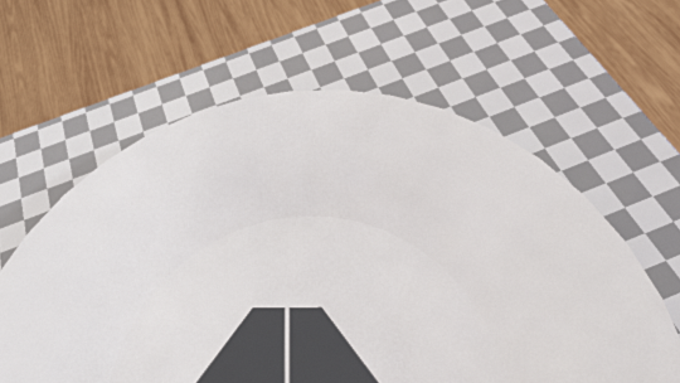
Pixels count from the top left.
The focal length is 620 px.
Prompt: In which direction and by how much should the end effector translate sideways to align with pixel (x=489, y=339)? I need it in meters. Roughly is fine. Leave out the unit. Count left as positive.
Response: -0.07

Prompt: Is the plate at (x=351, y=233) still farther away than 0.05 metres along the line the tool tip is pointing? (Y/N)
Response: Y

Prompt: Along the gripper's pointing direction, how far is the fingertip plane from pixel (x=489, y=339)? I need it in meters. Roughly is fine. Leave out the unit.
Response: 0.07

